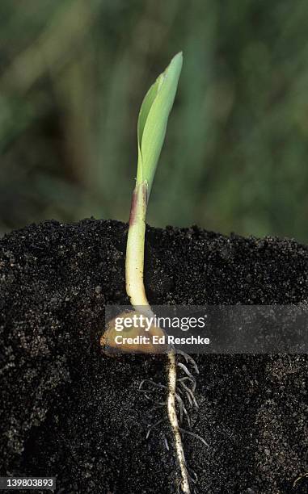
How far is the white root near column 175, row 422 from me, looking through this camera?
13.8 cm.

Distance of the corn seedling from camera < 9.8 cm? Return a boolean.
False

Camera distance of the green leaf?
14.4 cm.

Depth reading at the spot at pixel column 97, row 240?
14.2 cm.

depth from camera for the spot at pixel column 69, row 391
13.5 cm.

Depth to the spot at pixel column 117, row 327, please.
13.8 cm.

Could you estimate how far the spot at pixel column 99, row 387 is from the camera?
13.7 cm.

